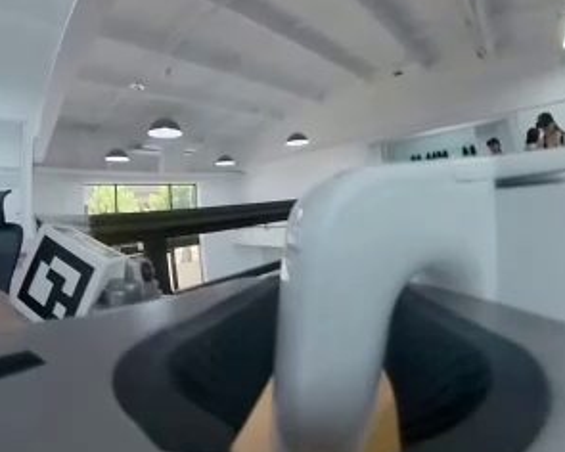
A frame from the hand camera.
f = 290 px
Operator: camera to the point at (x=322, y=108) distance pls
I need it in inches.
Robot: Its depth is about 269.3 in.
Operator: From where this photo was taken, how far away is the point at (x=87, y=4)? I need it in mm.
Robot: Its depth is about 1277 mm.
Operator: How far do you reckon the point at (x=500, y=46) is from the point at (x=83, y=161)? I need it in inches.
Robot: Roughly 391.4 in in a straight line.
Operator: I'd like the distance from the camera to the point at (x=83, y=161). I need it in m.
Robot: It's roughly 6.618 m from the lens.
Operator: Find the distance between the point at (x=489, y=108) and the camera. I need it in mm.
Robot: About 4472 mm.
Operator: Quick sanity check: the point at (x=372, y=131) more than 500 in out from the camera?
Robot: nope
